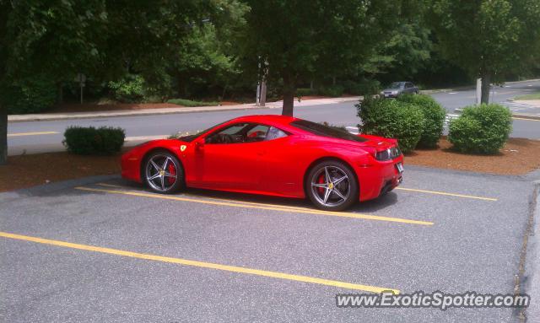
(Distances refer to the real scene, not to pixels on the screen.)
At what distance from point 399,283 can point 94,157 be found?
8.52 meters

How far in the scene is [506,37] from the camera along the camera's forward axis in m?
14.3

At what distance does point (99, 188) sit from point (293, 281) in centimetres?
507

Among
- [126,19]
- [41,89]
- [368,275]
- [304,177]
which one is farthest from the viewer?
[41,89]

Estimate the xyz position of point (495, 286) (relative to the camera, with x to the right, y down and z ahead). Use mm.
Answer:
(1962, 1086, 4996)

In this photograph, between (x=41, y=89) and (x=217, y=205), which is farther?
(x=41, y=89)

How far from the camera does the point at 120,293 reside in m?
4.78

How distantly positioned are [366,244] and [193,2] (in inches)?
206

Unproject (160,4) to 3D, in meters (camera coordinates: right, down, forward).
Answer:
(-1.81, -2.60, 9.53)

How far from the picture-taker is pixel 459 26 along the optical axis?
15242 mm

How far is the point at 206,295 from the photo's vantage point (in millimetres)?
4738

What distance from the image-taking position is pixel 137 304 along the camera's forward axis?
4562mm

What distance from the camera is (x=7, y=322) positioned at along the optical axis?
4.21 metres

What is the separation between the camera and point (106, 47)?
10.2 m

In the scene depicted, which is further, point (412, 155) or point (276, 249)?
point (412, 155)

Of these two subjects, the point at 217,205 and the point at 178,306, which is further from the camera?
the point at 217,205

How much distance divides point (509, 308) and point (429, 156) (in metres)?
8.72

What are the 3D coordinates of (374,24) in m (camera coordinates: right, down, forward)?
(2.26, -2.97, 12.48)

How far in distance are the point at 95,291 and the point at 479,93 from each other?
17.9 meters

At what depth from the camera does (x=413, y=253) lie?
5914 mm

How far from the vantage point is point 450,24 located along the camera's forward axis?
15.2 m

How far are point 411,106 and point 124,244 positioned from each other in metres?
8.73

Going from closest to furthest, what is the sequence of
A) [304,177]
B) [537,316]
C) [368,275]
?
[537,316] → [368,275] → [304,177]
